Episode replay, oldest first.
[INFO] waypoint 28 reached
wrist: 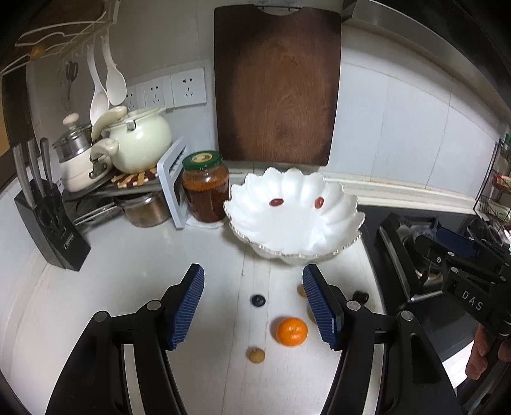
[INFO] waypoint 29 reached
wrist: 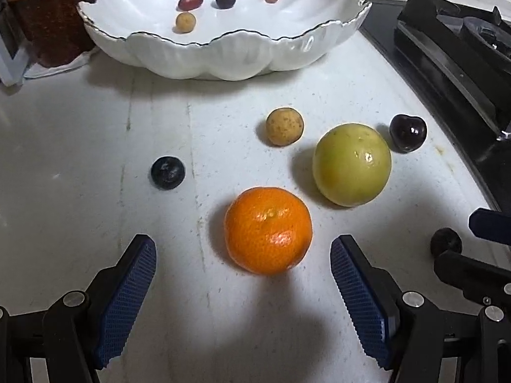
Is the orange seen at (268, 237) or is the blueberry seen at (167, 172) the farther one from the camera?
The blueberry is further away.
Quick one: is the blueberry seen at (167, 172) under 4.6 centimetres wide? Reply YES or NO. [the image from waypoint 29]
YES
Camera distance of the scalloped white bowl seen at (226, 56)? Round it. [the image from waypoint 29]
Approximately 19 centimetres.
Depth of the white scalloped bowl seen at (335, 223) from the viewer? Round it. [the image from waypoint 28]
That's 41 centimetres.
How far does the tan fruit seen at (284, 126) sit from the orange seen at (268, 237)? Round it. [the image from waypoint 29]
Around 9 centimetres, point to point.
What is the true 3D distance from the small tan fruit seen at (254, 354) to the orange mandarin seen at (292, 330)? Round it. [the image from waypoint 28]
Straight line: 6 centimetres.
